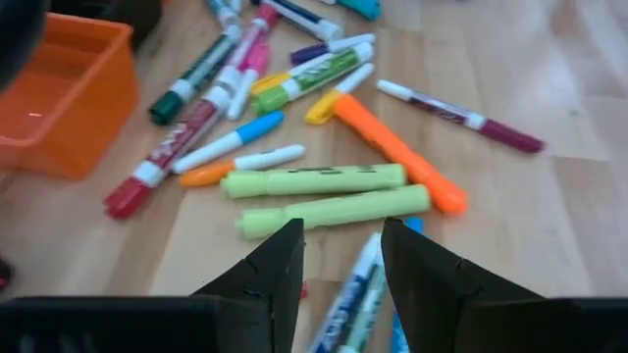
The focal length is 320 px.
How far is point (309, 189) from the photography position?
20.9 centimetres

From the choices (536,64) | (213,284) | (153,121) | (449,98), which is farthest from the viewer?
(536,64)

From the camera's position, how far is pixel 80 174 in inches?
8.54

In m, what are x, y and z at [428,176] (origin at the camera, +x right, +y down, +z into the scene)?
(0.075, -0.002, 0.212)

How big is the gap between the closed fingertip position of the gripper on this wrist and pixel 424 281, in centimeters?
3.9

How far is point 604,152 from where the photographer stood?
0.805 ft

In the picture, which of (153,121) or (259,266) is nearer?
(259,266)

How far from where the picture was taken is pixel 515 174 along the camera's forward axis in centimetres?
23.3

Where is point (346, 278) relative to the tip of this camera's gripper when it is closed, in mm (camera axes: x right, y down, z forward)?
(8, 41, 80)

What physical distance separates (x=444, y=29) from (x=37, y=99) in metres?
0.375

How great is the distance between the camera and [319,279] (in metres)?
0.189

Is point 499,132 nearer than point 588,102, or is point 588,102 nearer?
point 499,132

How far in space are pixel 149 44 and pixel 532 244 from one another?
0.358 meters

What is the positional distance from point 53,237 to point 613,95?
452 millimetres

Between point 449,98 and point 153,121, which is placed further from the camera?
point 449,98

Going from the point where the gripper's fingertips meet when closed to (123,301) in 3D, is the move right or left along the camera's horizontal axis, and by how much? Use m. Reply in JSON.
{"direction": "left", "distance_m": 0.032}

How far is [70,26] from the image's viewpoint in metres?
0.230

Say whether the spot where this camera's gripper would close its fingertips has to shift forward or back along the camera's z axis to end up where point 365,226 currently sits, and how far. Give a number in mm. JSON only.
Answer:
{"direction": "forward", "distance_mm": 99}

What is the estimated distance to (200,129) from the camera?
234 millimetres

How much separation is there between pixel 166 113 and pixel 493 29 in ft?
1.071

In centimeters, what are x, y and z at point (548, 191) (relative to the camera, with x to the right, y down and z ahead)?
(16.7, 0.9, 22.6)

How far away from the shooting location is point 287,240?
8.7cm

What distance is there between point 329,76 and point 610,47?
29.1cm

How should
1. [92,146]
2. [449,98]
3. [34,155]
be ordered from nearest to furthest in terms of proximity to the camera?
[34,155] → [92,146] → [449,98]

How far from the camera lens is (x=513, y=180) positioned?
0.754 feet

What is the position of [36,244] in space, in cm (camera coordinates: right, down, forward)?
(-17.5, 4.1, 19.7)

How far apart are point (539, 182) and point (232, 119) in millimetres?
235
